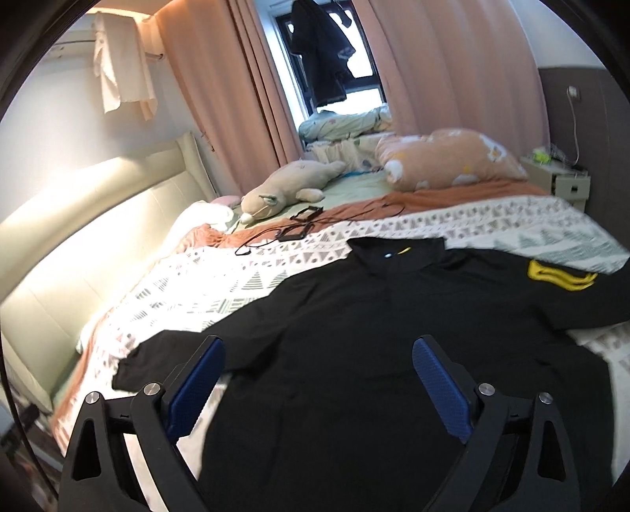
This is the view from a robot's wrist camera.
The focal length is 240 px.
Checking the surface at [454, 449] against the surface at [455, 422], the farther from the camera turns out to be the surface at [454, 449].
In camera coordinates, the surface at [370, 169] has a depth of 141.4cm.
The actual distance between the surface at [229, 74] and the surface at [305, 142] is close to 77.6cm.
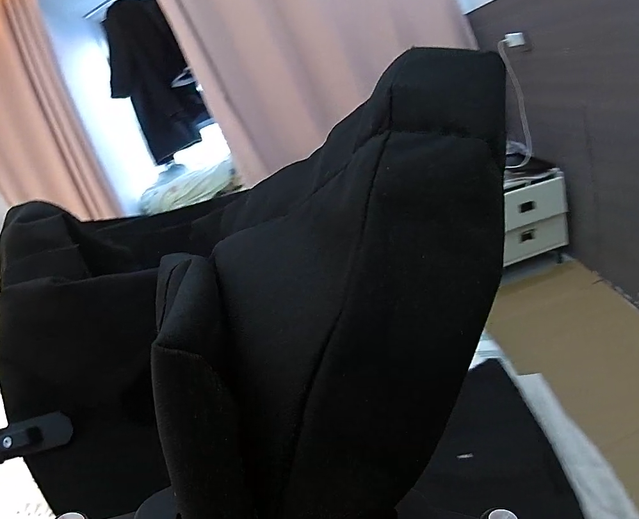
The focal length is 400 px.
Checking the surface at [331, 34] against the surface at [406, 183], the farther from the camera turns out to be the surface at [331, 34].
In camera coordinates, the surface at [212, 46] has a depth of 156.3cm.
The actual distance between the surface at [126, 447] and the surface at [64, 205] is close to 209.3cm.
